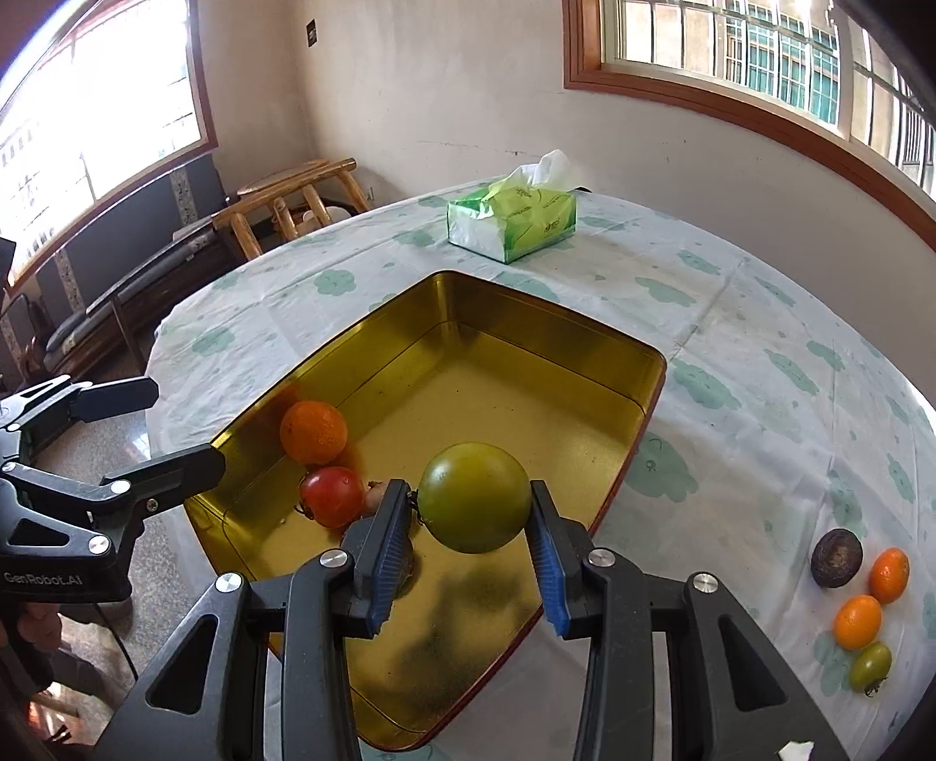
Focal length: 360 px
For the green tomato located at (475, 498) to get to the tin located at (655, 375), it must be dragged across the image to the right.
the green tomato located at (475, 498) is the destination; in depth from the camera, the tin located at (655, 375) goes closer
the on-screen vertical direction for getting the tin located at (655, 375) to the green tomato located at (475, 498) is down
